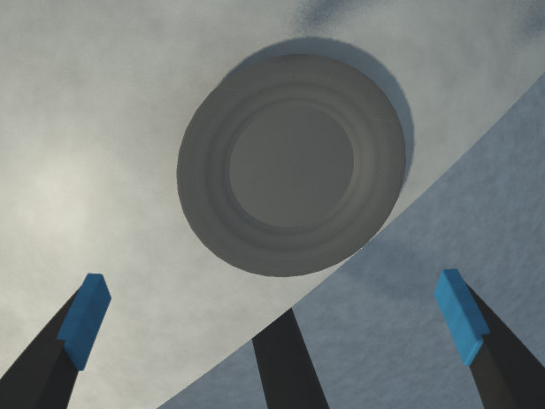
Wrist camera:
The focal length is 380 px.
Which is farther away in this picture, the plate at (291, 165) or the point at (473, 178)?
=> the point at (473, 178)
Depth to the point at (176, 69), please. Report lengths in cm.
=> 22.3 centimetres
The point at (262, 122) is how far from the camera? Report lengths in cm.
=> 24.4 centimetres
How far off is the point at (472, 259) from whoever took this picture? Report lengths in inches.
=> 60.6 inches
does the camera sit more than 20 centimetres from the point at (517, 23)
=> yep
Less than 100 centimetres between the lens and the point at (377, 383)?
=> nope
